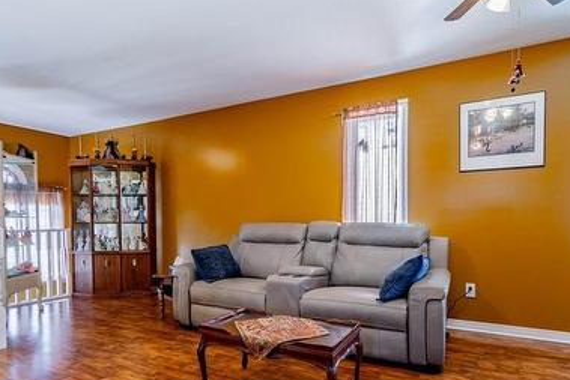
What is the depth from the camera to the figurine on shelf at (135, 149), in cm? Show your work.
Edges: (134, 135), (133, 160)
True size across the view ≈ 35.8 cm
Size in the image = sqrt((134 - 133)^2 + (160 - 135)^2) = 25 px
Focal length ≈ 360 px
Distance from the camera = focal length * true size / size in the image = 360 * 35.8 / 25 = 515.5 cm
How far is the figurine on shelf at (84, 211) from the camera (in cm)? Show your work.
Edges: (83, 199), (83, 223)
True size across the view ≈ 32.9 cm
Size in the image = 223 - 199 = 24 px
Distance from the camera = focal length * true size / size in the image = 360 * 32.9 / 24 = 493.5 cm
